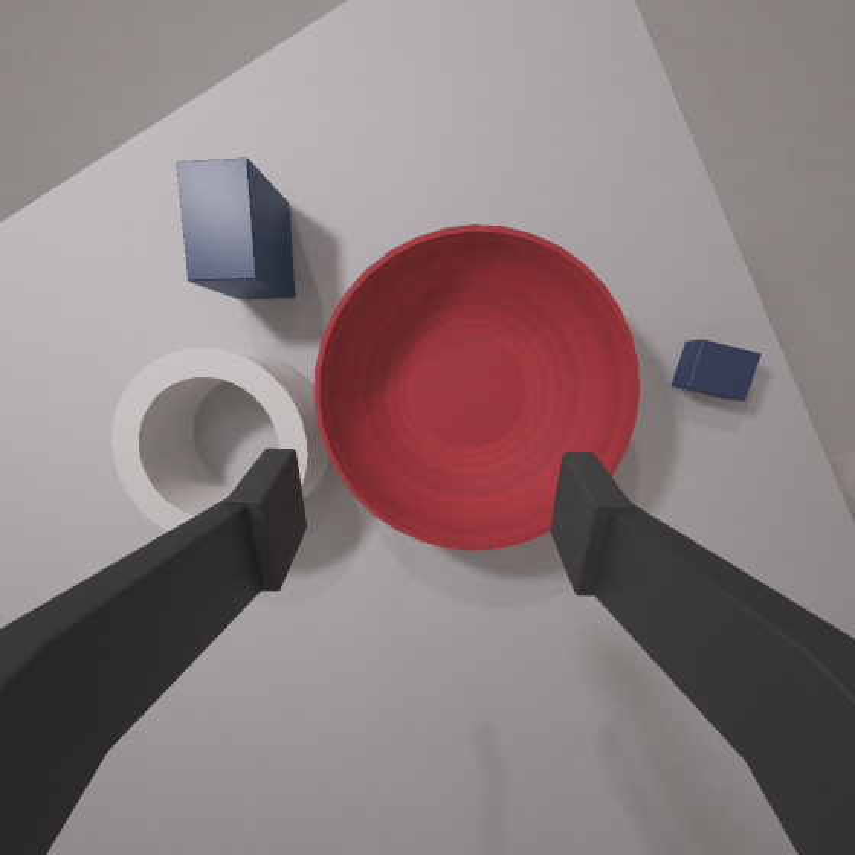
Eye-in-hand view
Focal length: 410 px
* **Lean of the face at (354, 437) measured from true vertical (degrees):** 35
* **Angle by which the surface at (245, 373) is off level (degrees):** 0
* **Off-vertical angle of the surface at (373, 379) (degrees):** 50
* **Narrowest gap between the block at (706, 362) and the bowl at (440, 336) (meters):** 0.05
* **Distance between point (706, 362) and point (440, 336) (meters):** 0.15
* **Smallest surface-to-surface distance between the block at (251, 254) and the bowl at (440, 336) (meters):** 0.04
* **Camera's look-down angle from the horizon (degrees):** 82
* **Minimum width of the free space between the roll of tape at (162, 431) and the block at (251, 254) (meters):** 0.03
